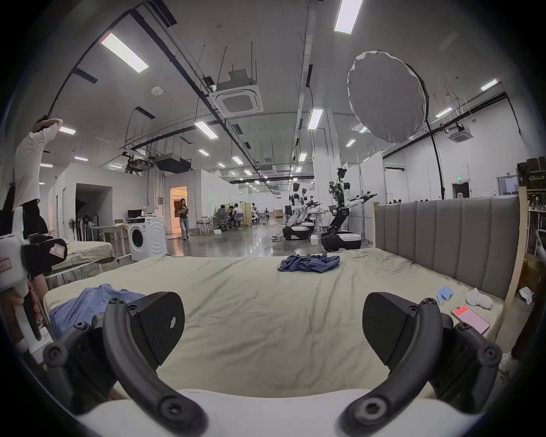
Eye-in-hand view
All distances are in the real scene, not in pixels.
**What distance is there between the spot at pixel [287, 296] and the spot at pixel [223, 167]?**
approx. 8.92 m

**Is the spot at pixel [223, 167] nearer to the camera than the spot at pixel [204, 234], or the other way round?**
the spot at pixel [204, 234]

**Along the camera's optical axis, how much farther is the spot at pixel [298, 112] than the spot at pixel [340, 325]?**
approx. 4.46 m

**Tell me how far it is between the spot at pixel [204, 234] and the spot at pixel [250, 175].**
approx. 4.00 m

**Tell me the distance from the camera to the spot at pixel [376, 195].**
approx. 2.42 m

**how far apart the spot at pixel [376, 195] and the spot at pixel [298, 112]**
approx. 4.20 m

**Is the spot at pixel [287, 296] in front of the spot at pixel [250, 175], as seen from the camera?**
yes

